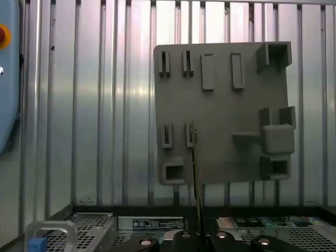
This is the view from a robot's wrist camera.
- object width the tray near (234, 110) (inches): 7.9
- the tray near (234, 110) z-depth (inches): 14.8
